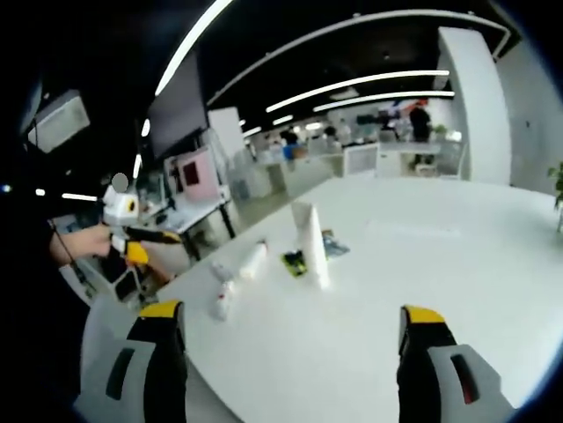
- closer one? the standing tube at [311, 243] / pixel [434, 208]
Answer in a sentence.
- The nearer one is the standing tube at [311, 243].
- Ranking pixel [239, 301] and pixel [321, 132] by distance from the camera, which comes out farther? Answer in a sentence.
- Pixel [321, 132] is deeper.
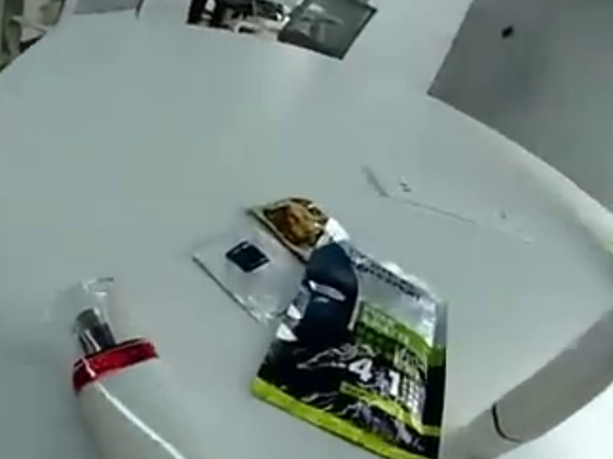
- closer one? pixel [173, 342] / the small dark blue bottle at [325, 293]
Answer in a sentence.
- The nearer one is pixel [173, 342].
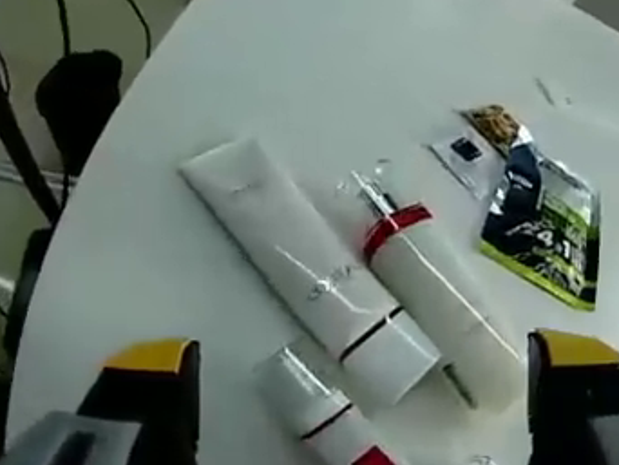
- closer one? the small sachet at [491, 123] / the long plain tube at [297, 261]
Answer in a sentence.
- The nearer one is the long plain tube.
